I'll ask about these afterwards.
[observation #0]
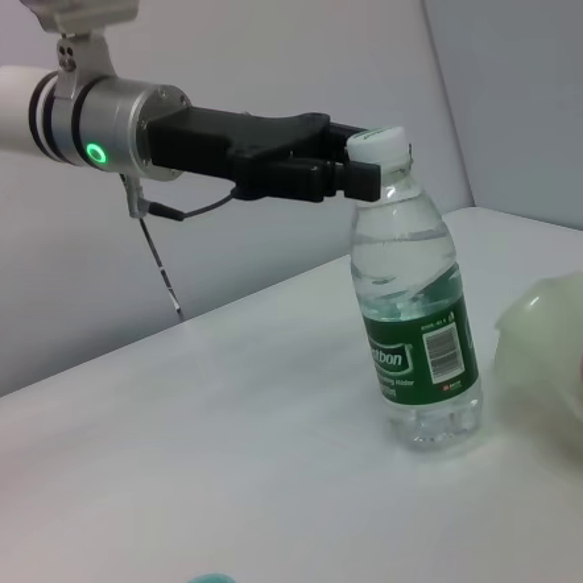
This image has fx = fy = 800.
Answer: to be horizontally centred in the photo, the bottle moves left.
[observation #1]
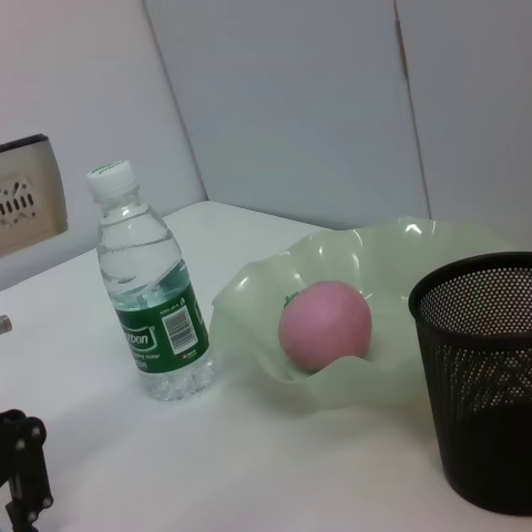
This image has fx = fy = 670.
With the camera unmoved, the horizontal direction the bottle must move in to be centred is right.
